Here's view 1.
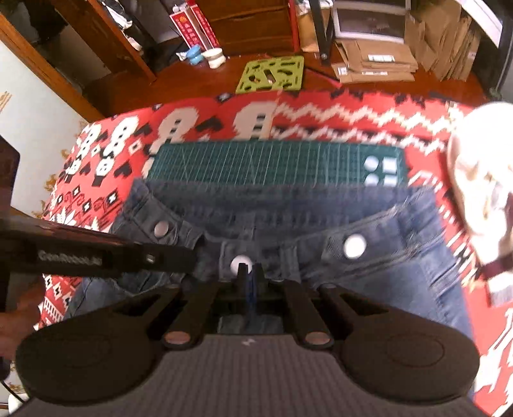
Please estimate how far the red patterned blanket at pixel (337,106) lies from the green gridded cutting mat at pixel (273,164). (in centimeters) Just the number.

10.9

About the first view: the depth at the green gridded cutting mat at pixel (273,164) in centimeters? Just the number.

23.9

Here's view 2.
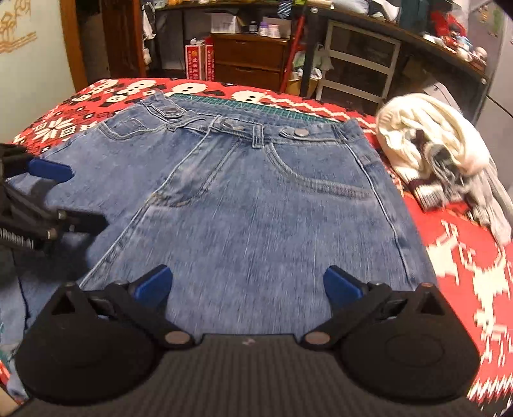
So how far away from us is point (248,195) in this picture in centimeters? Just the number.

19.8

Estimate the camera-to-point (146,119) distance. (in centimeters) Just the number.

28.9

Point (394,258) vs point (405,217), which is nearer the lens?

point (394,258)

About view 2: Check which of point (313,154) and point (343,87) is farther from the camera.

point (343,87)

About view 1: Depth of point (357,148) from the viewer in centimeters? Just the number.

21.4

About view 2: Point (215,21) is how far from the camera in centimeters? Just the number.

115.2

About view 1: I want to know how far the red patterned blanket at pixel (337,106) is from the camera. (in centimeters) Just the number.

24.7

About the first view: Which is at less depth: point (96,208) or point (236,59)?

point (96,208)

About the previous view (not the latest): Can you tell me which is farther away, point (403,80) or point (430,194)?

point (403,80)

